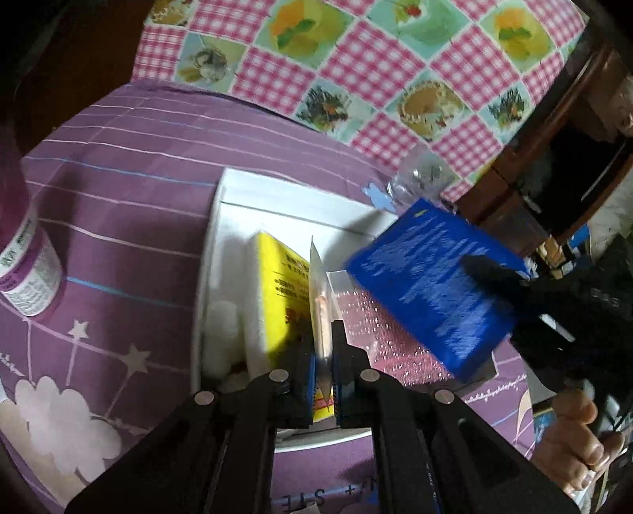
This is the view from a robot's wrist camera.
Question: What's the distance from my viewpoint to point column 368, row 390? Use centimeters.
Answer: From where the picture was taken, point column 368, row 390 is about 7.1 cm away.

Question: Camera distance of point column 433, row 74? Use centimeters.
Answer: Point column 433, row 74 sits 26.4 cm from the camera.

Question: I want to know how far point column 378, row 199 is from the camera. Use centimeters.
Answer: Relative to the camera, point column 378, row 199 sits at a depth of 34.8 cm.

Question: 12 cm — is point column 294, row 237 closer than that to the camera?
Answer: Nope.

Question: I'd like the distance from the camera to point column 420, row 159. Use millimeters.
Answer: Along the camera's viewing axis, point column 420, row 159 is 314 mm out.

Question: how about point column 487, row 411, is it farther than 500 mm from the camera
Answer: Nope.

